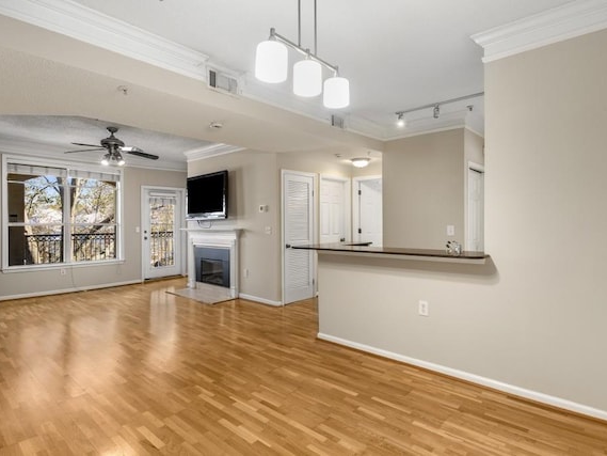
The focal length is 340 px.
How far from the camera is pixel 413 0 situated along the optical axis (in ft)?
7.29

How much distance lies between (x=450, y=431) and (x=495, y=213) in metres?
1.57

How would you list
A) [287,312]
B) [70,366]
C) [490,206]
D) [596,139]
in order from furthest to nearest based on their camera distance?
[287,312], [70,366], [490,206], [596,139]

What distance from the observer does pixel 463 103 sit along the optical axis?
4080 millimetres

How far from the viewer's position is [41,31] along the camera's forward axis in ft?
6.93

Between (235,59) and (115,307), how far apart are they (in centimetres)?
426

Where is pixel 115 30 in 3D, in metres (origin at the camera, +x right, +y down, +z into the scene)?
(-1.31, -1.38, 2.38)

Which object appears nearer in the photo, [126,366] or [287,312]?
[126,366]

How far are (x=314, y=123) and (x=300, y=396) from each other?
9.51 feet

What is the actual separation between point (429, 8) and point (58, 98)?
9.42 feet

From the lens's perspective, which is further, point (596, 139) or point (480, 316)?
point (480, 316)

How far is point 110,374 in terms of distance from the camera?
2.93 metres

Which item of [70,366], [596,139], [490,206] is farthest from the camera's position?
[70,366]

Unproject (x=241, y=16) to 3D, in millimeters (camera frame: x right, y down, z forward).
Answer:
(-428, -1465, 2369)

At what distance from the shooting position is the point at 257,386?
2.70m

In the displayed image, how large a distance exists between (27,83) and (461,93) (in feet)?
13.2

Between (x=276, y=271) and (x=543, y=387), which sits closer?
(x=543, y=387)

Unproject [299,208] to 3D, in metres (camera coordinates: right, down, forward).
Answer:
(-0.07, -0.32, 5.63)

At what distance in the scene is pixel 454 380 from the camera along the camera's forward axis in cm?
275

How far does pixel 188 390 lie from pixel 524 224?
9.21 feet

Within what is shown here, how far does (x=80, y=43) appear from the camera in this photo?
225 cm

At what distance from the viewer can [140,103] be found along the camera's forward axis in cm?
283

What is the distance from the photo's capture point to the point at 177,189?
26.3 ft
